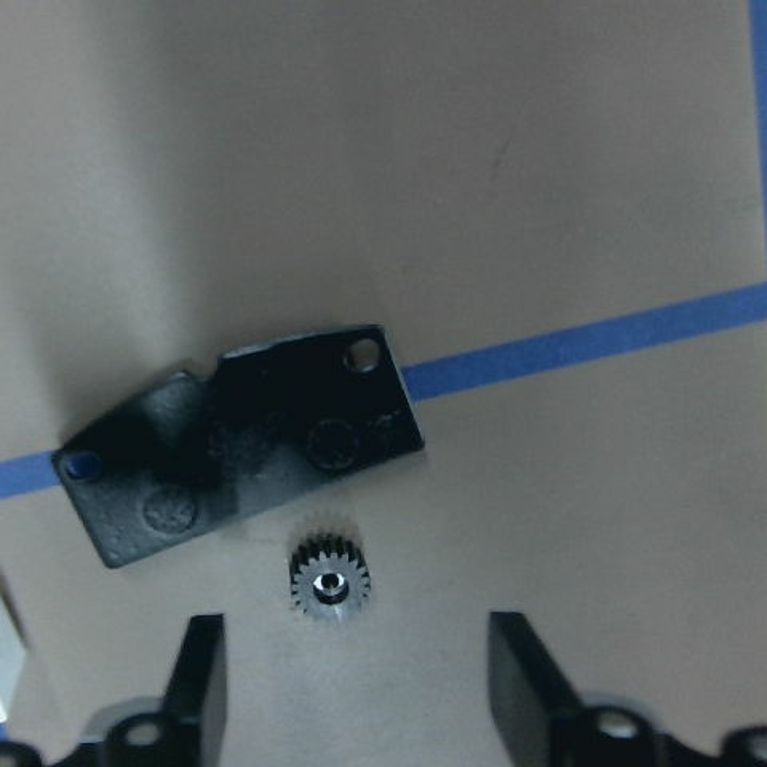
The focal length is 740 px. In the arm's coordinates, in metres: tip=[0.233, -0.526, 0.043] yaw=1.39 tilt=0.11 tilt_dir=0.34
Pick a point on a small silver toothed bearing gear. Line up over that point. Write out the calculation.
Small silver toothed bearing gear: at (331, 582)
Going straight down, the gripper lands at: (338, 575)
Offset right in the picture ≈ -0.002 m
Offset up in the picture ≈ -0.004 m
Picture right, in the arm's axes = (cos(yaw), sin(yaw)) = (cos(1.39), sin(1.39)) = (0.180, 0.984)
Picture up, in the arm's axes = (-sin(yaw), cos(yaw)) = (-0.984, 0.180)
Move = offset right * picture right + offset up * picture up = -0.002 * (0.180, 0.984) + (-0.004) * (-0.984, 0.180) = (0.004, -0.003) m
Goal = tip + move = (0.233, -0.526) + (0.004, -0.003) = (0.237, -0.529) m
Distance to move = sqrt(0.004^2 + (-0.003)^2) = 0.005 m
Lined up before moving (within 0.02 m)? 0.005 < 0.02, so yes
